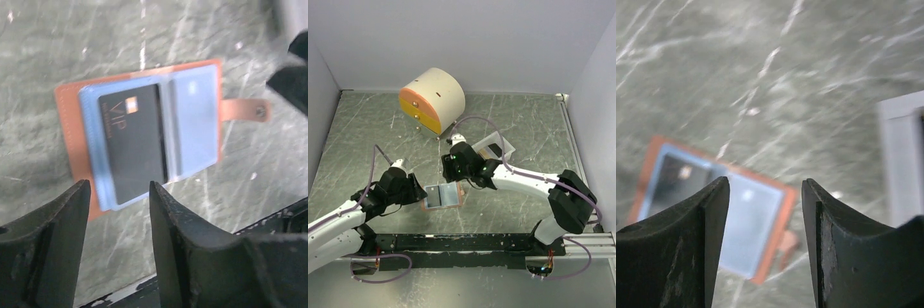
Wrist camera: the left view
the black credit card near (133, 137) lateral offset from jaws (centimetres; positive means right) = 0.1
